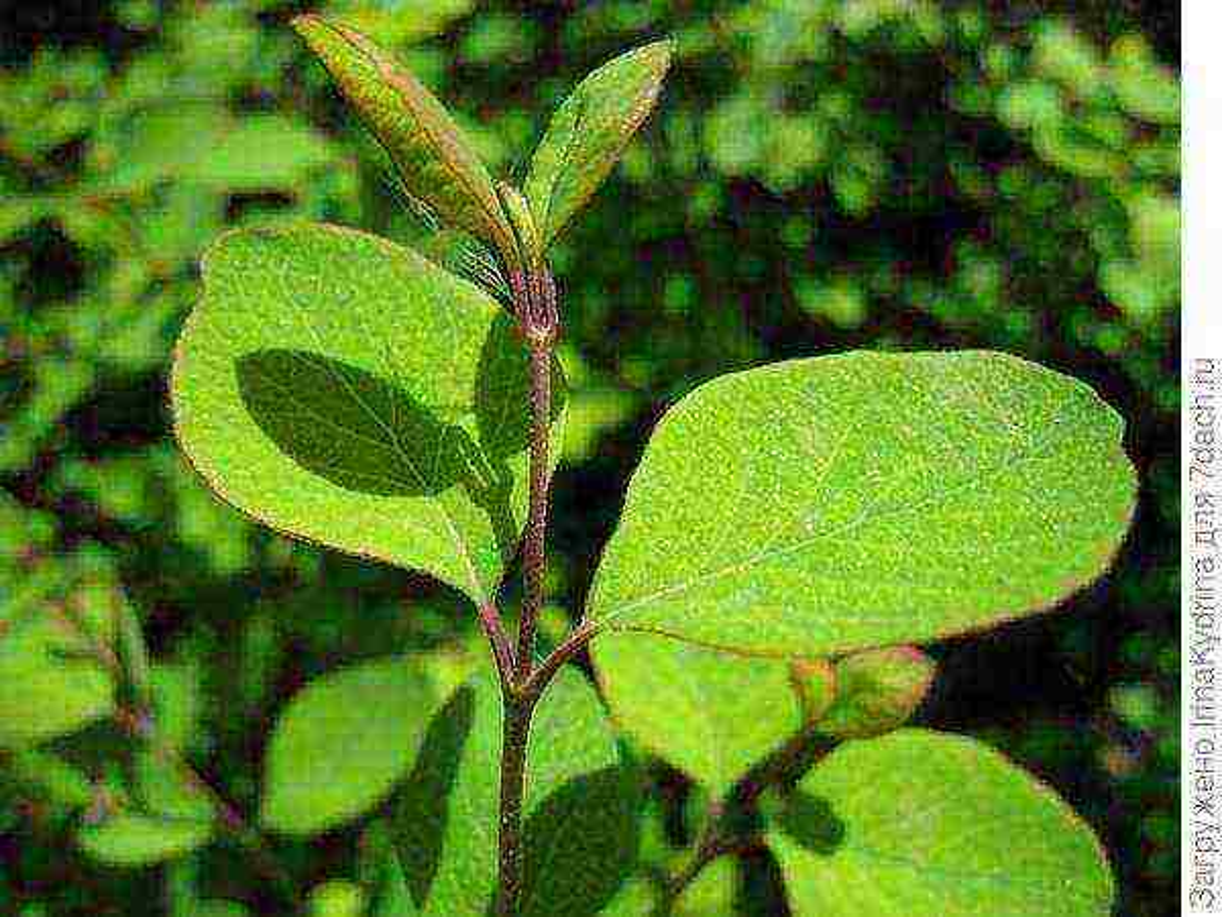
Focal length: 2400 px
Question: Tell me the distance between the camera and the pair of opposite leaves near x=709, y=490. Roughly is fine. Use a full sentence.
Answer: The camera's distance to the pair of opposite leaves near x=709, y=490 comes out to 20 cm.

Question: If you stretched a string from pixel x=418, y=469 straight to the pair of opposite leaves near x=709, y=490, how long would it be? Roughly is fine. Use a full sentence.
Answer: The Euclidean distance from pixel x=418, y=469 to the pair of opposite leaves near x=709, y=490 measures 3 cm.

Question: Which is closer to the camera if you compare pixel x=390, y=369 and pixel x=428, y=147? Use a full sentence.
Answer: The nearer to the camera, of pixel x=390, y=369 and pixel x=428, y=147, is pixel x=428, y=147.

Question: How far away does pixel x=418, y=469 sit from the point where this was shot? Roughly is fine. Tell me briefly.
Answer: The distance between the lens and pixel x=418, y=469 is 21 cm.

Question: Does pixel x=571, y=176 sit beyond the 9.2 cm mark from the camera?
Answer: Yes

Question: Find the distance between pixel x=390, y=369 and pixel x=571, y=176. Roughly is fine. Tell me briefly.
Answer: From pixel x=390, y=369 to pixel x=571, y=176 it is 3 cm.

